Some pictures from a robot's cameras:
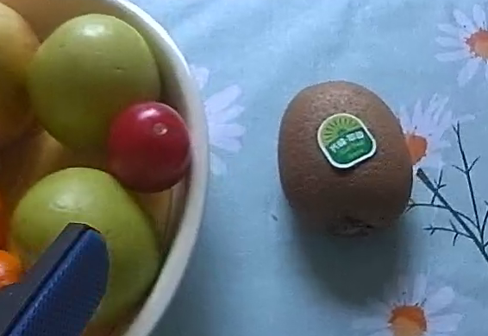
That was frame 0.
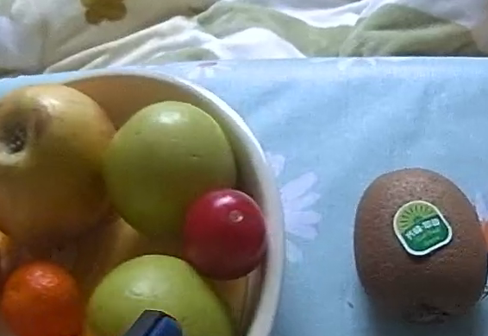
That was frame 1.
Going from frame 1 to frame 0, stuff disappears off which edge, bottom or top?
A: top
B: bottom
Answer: A
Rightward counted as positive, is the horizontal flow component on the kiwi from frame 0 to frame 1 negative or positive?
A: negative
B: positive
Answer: B
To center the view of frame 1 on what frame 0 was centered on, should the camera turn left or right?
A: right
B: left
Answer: A
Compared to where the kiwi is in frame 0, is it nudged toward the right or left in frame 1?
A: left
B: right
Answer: B
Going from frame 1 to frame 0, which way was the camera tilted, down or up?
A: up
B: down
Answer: B
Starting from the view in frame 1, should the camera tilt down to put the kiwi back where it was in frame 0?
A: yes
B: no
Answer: A
